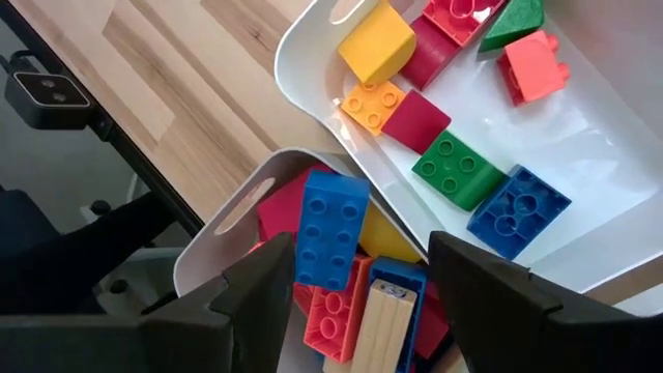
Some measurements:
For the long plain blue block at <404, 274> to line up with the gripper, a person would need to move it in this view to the left.
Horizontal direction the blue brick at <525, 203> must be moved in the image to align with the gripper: left.
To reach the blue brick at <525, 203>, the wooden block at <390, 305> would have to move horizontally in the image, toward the right.
